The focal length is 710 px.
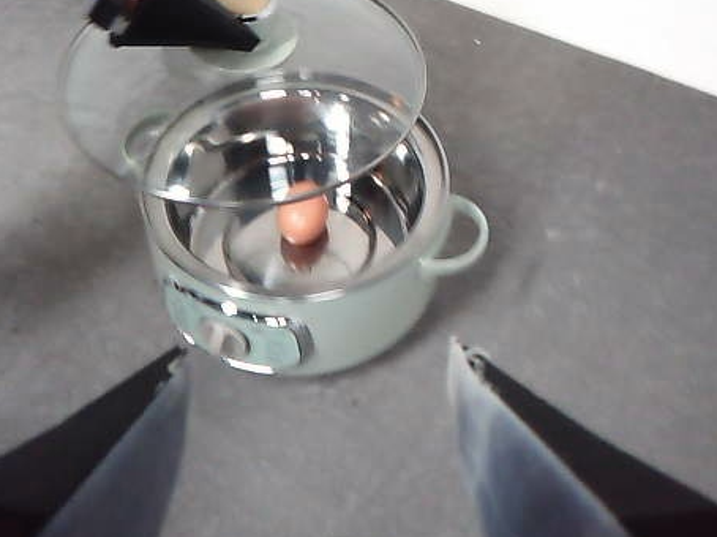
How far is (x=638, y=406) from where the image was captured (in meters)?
0.583

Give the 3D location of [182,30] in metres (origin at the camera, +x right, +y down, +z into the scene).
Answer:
(-0.108, -0.146, 0.426)

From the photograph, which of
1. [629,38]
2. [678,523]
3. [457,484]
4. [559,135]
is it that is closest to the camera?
[678,523]

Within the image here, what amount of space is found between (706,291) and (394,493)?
333 mm

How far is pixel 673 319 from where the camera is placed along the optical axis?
62.7 centimetres

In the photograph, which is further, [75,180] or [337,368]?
[75,180]

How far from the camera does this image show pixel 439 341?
61.2 cm

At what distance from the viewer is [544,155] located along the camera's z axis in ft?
2.395

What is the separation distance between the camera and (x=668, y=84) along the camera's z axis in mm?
793

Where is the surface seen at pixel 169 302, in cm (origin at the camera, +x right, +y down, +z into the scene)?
(-14.2, 2.6, 53.3)

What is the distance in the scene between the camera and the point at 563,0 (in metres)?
0.803

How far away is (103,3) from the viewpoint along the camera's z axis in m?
0.406

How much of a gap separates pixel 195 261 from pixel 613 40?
567 mm

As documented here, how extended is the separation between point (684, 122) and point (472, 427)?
2.424 ft

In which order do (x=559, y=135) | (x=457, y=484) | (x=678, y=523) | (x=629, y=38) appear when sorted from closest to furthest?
(x=678, y=523) → (x=457, y=484) → (x=559, y=135) → (x=629, y=38)

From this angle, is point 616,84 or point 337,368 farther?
point 616,84

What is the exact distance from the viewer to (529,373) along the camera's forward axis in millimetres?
597

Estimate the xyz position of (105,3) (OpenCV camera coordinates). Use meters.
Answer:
(-0.148, -0.155, 0.406)

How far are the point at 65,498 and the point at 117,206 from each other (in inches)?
25.34

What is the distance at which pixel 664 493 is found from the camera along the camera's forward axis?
0.283 feet

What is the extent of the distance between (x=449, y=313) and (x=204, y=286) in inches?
9.16

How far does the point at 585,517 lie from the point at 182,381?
68 millimetres

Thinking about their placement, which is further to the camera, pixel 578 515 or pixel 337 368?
pixel 337 368
